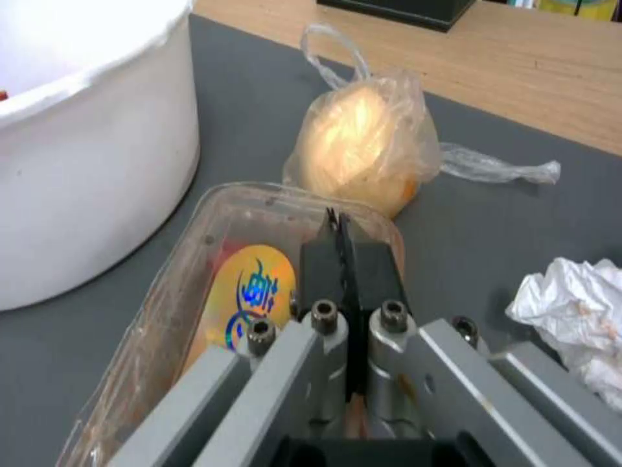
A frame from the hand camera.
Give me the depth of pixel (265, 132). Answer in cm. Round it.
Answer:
Approximately 28 cm.
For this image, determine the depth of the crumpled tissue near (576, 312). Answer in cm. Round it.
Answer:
Approximately 13 cm.
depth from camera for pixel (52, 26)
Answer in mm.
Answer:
Approximately 265 mm.
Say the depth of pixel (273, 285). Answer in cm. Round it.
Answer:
Approximately 14 cm.
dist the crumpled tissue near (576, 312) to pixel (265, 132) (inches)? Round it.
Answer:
Approximately 9 in.
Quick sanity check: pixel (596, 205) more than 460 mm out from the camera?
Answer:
No.
